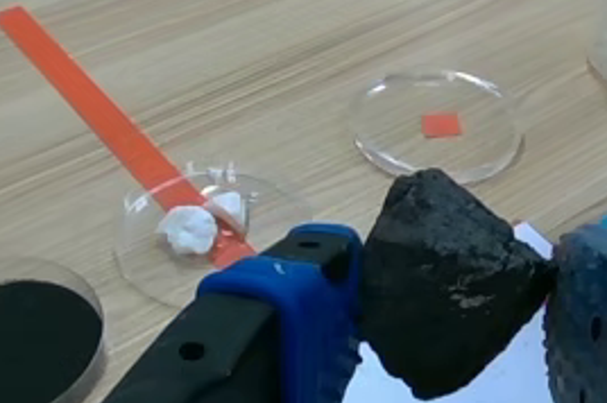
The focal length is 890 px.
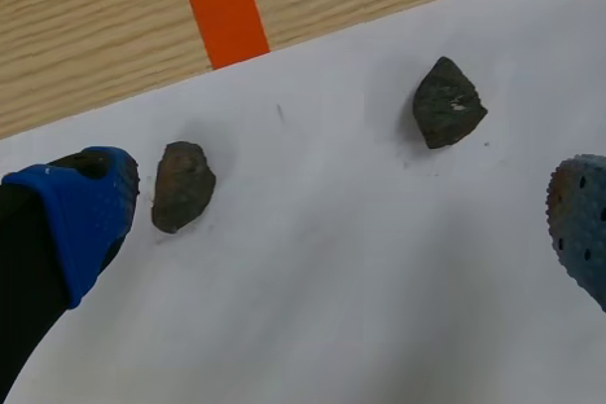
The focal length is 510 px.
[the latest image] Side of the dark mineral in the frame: right.
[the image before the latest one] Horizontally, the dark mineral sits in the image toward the right.
